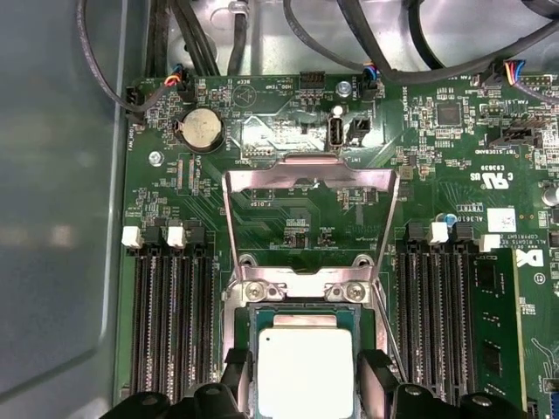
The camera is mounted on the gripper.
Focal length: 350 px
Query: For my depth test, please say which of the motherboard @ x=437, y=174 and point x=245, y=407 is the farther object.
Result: Between the motherboard @ x=437, y=174 and point x=245, y=407, the greater distance from the camera belongs to the motherboard @ x=437, y=174.
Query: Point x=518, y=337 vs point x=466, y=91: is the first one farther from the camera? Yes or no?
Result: no
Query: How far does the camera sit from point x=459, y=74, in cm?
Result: The depth of point x=459, y=74 is 16.8 cm.
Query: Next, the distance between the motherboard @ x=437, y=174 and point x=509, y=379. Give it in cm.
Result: The straight-line distance between the motherboard @ x=437, y=174 and point x=509, y=379 is 9.1 cm.
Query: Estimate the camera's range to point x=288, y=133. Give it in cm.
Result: From the viewpoint of this photo, point x=288, y=133 is 17.3 cm away.
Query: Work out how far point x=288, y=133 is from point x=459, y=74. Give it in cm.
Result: The distance from point x=288, y=133 to point x=459, y=74 is 8.9 cm.
